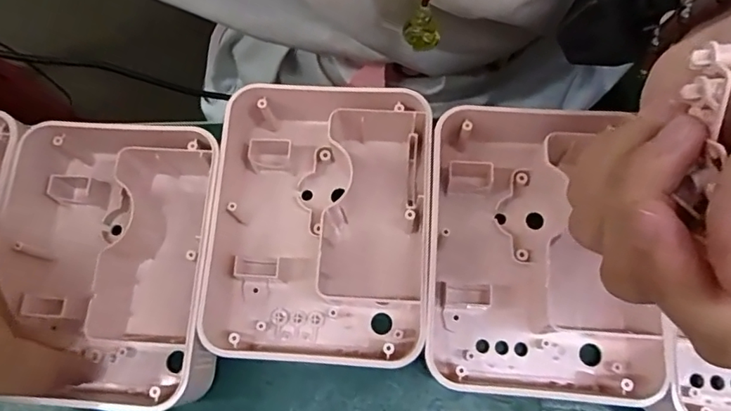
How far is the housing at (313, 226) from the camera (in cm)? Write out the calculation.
Edges: (313, 86), (313, 362)
True size: about 13.3 cm
Size in the image = 362 - 86 = 276 px
Focal length: about 540 px
Depth = focal length * true size / size in the image = 540 * 13.3 / 276 = 26.0 cm
